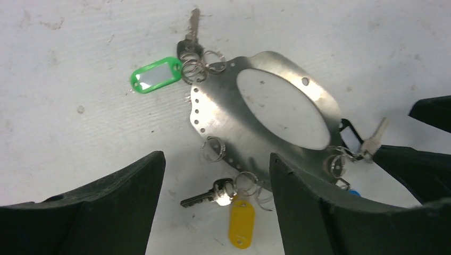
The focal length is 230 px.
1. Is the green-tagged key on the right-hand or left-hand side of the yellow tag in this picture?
left
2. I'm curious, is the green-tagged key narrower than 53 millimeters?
yes
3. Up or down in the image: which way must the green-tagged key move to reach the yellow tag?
down
